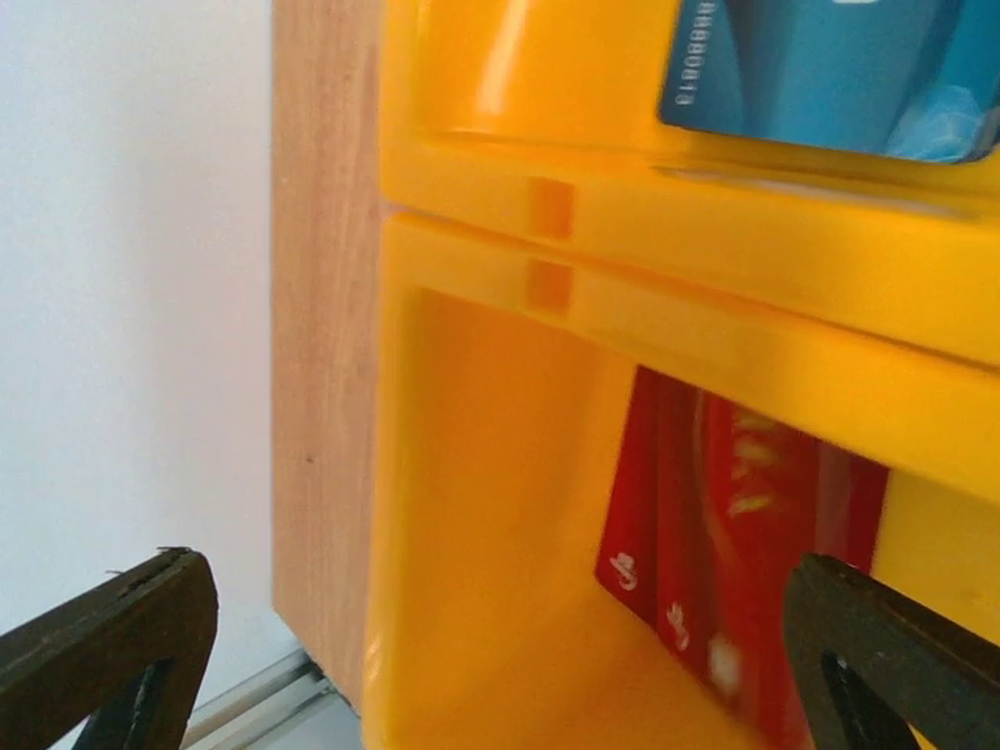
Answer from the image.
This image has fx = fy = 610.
- From the wrist camera, does the red card at x=736, y=577 show up left or right of the gripper?
= right
- What advance is still needed to bring the fingertips level with the blue card at x=828, y=63, in cm? No need to be exact. Leave out the unit.
= 4
- How far apart sideways are the gripper tips and the blue card at x=828, y=63, and in what direction, in cm? No need to be exact. Leave out the unit. Use signs: + is right.
= 5
